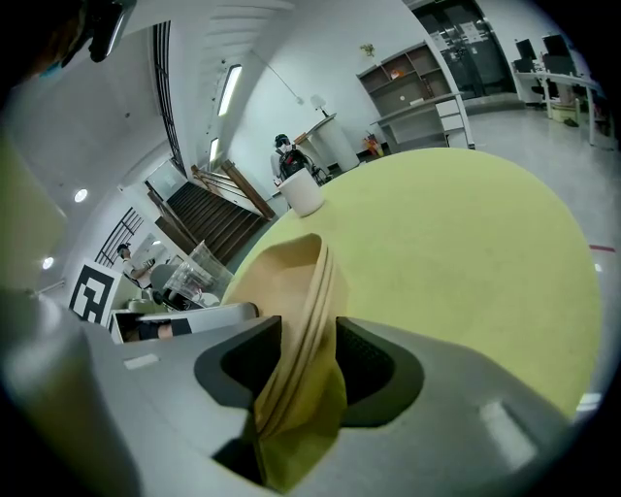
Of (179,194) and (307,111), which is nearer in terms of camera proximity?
(307,111)

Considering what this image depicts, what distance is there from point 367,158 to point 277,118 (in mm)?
1831

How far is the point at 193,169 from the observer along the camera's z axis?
3.126m

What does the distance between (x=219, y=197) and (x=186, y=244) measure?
6.303 ft

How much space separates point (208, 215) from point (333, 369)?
3773mm

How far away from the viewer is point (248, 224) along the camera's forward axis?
8.604 ft

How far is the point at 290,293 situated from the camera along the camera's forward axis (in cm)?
14.5

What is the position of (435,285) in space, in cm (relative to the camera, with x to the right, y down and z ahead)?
(9.6, 3.1, 8.7)

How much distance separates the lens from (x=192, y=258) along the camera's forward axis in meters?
0.217

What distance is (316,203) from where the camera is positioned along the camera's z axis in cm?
32.9

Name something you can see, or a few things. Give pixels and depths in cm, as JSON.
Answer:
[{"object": "white cup", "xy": [304, 193], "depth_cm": 31.3}]

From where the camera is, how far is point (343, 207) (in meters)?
0.269

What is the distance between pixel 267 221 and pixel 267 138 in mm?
1871

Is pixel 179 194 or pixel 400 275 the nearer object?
pixel 400 275

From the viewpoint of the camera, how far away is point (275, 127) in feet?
7.723

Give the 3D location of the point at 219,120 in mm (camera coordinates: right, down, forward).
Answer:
(-2074, -2922, 2523)

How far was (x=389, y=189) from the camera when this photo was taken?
21.9cm

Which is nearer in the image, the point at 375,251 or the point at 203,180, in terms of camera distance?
the point at 375,251
